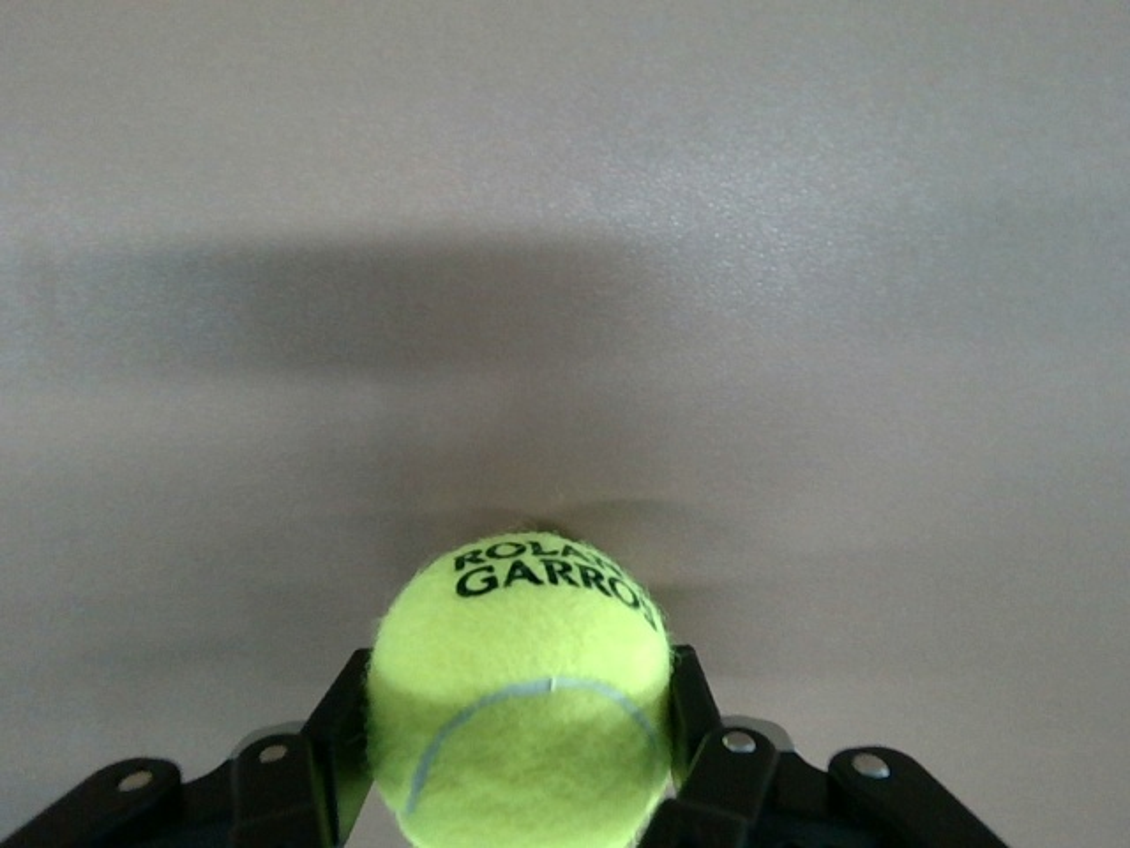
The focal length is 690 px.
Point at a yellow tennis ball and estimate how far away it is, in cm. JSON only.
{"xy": [519, 670], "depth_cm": 12.0}
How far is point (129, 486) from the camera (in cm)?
16.8
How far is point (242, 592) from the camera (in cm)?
17.5
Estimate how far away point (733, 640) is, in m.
0.178
